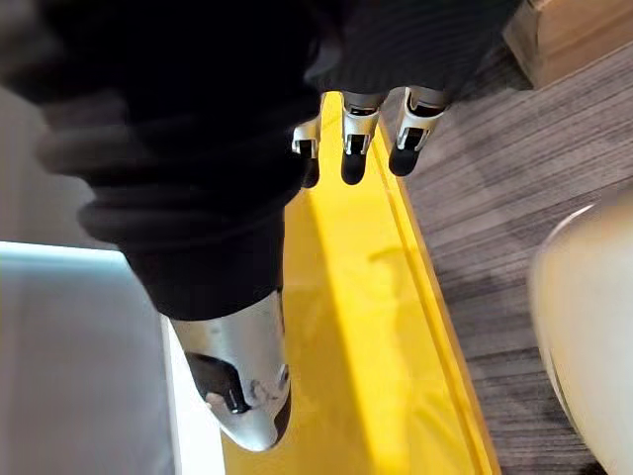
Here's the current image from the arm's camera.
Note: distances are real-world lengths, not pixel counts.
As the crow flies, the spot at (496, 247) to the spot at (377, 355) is 0.30 meters.
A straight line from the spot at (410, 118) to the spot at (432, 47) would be 0.08 meters long.
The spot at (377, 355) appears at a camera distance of 0.39 meters.
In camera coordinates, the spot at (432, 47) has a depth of 0.06 meters.
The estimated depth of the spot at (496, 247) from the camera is 0.52 meters.
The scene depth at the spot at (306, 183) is 0.17 meters.
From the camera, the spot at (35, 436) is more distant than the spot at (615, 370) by 0.42 meters.
